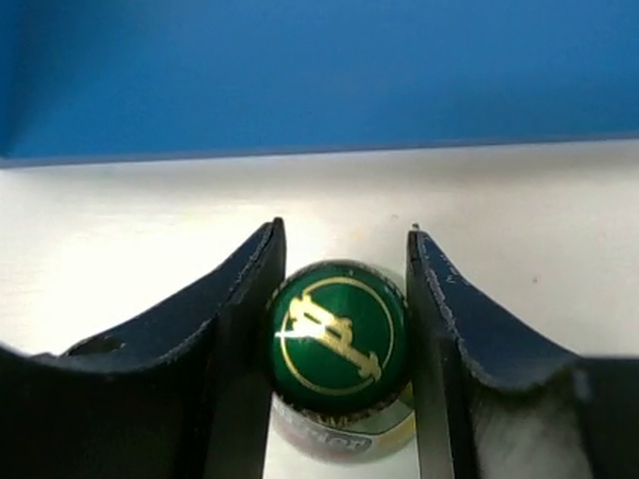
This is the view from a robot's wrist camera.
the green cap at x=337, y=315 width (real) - 0.9 inches
